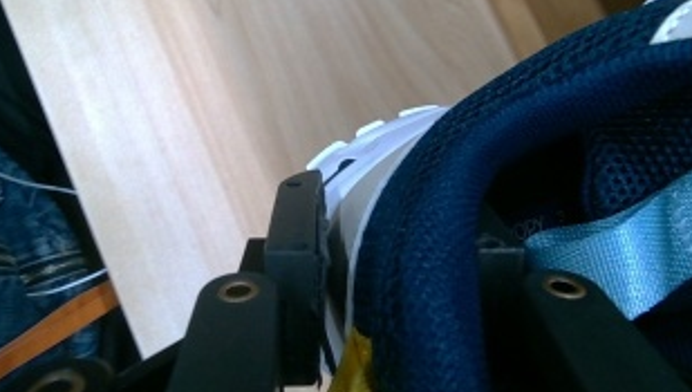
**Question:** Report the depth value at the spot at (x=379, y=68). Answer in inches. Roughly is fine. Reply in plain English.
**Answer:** Measured from the camera, the spot at (x=379, y=68) is 13in away.

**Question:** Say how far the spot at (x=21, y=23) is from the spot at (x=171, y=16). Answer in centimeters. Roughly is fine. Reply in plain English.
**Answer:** Measured in 3D, the distance from the spot at (x=21, y=23) to the spot at (x=171, y=16) is 9cm.

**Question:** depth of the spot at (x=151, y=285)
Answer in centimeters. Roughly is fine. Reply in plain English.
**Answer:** Relative to the camera, the spot at (x=151, y=285) sits at a depth of 29cm.

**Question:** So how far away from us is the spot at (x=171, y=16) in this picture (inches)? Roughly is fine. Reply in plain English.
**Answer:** From where the picture was taken, the spot at (x=171, y=16) is about 12in away.

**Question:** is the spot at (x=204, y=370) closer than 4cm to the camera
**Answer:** No.

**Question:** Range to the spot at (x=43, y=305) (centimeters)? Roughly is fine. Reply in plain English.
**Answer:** The distance from the camera to the spot at (x=43, y=305) is 30cm.

